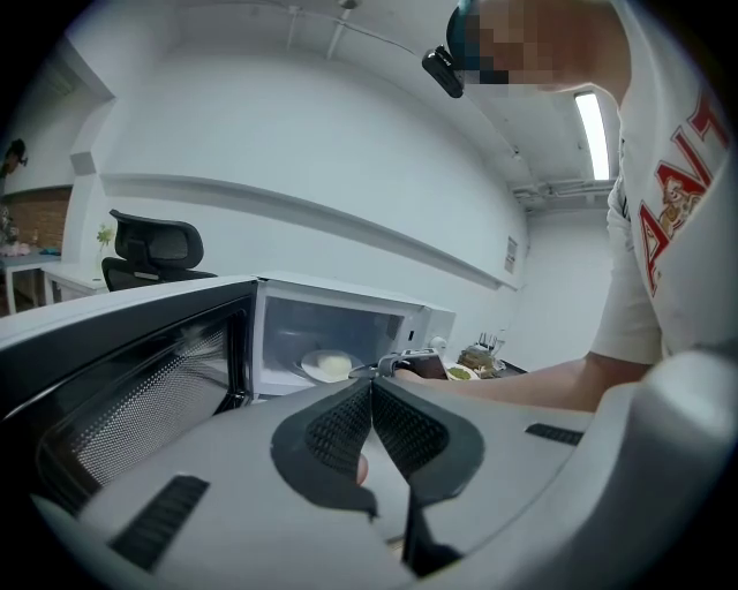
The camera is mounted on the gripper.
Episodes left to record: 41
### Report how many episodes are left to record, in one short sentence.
There are 41 episodes left to record.

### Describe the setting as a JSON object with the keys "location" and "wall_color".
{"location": "indoors", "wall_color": "white"}

### What's the depth of the plate at pixel (310, 369) in this frame (metres)?
I'd say 0.4 metres.

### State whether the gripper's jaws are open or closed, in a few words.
Closed at the tips

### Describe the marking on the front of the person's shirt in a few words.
Large red lettering

### What's the camera depth reading for the spot at (396, 233) (metres)?
I'd estimate 1.5 metres.

